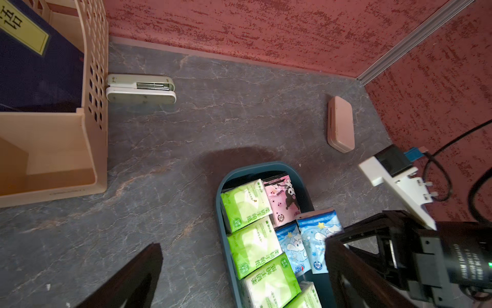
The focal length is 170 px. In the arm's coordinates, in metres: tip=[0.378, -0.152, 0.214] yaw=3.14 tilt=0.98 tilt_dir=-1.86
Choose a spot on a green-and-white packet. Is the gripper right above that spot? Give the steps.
Green-and-white packet: at (253, 242)
Going straight down, the gripper lands at: (192, 246)
Offset right in the image ≈ 0.074 m
Offset up in the image ≈ 0.004 m
Image right, in the arm's axes = (cos(yaw), sin(yaw)) = (cos(3.14), sin(3.14)) = (-1.000, 0.002)
Image up, in the arm's axes = (-sin(yaw), cos(yaw)) = (-0.002, -1.000)
Move = offset right × image right + offset up × image up = 0.074 × (-1.000, 0.002) + 0.004 × (-0.002, -1.000) = (-0.074, -0.004) m
New position = tip + move = (0.378, -0.152) + (-0.074, -0.004) = (0.304, -0.156) m
Distance to move = √((-0.074)² + (-0.004)²) = 0.074 m
Lined up (within 0.02 m)? 0.074 ≥ 0.02, so no
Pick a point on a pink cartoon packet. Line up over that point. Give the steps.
Pink cartoon packet: at (279, 188)
Going straight down, the gripper lands at: (192, 246)
Offset right in the image ≈ 0.124 m
Offset up in the image ≈ 0.080 m
Image right, in the arm's axes = (cos(yaw), sin(yaw)) = (cos(3.14), sin(3.14)) = (-1.000, 0.002)
Image up, in the arm's axes = (-sin(yaw), cos(yaw)) = (-0.002, -1.000)
Move = offset right × image right + offset up × image up = 0.124 × (-1.000, 0.002) + 0.080 × (-0.002, -1.000) = (-0.124, -0.080) m
New position = tip + move = (0.378, -0.152) + (-0.124, -0.080) = (0.254, -0.232) m
Distance to move = √((-0.124)² + (-0.080)²) = 0.148 m
Already lined up (within 0.02 m)? 0.148 ≥ 0.02, so no
